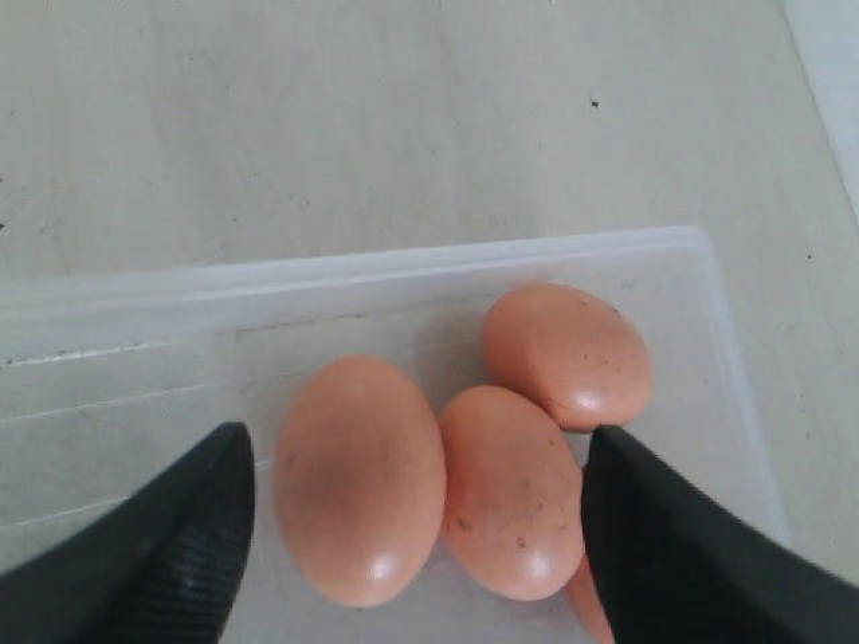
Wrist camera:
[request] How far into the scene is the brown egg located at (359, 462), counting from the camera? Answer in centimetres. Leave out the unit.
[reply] 14.5
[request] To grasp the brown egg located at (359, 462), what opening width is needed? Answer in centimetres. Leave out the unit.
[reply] 3.9
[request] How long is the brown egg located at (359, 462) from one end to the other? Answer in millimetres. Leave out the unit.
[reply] 55
